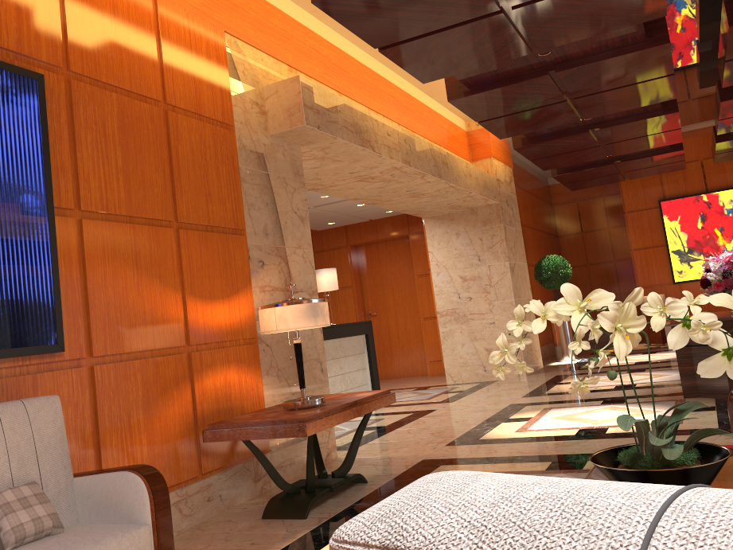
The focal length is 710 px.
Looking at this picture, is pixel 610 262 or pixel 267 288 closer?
pixel 267 288

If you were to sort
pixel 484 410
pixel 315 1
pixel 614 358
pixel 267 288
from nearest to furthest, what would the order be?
pixel 315 1, pixel 267 288, pixel 484 410, pixel 614 358

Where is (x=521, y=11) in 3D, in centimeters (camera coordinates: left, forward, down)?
(-118, 531, -201)

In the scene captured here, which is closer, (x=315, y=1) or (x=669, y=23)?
(x=315, y=1)

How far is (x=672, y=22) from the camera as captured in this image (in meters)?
8.30

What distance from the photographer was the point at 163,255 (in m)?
4.37

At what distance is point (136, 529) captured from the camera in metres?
2.93

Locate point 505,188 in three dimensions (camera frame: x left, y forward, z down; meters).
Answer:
(-2.33, 11.79, -1.45)

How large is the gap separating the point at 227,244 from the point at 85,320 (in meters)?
1.40

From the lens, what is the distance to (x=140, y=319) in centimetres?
412

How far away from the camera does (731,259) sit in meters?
6.86

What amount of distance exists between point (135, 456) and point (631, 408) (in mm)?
4648

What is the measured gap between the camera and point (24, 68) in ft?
11.6

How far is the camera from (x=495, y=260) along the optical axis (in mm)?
11243

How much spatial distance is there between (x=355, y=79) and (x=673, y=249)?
31.1 feet

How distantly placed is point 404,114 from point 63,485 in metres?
6.70

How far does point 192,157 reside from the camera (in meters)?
4.77

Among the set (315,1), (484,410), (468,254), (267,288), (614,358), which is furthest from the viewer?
(614,358)

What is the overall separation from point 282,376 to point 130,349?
5.48ft

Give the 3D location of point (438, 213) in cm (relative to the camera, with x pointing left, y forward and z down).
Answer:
(-118, 1150, -100)

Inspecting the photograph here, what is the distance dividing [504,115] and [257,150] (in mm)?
3634

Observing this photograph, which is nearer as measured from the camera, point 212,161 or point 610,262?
point 212,161

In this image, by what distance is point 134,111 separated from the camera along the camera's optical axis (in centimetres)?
431
